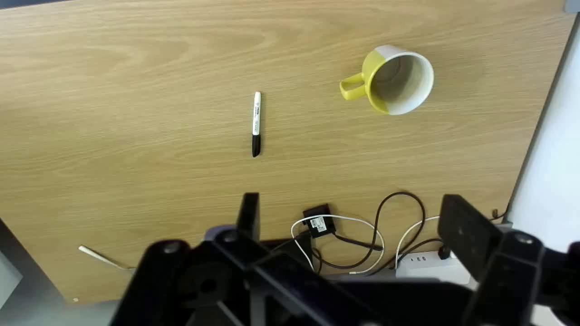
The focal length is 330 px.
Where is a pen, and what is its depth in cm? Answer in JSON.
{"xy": [258, 95], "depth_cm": 60.8}
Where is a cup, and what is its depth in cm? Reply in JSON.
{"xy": [393, 80], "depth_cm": 58.9}
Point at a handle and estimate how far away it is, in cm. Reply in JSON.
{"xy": [351, 94], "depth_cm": 52.9}
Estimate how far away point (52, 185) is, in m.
0.71
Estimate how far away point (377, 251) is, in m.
0.87
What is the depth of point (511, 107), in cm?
65.2
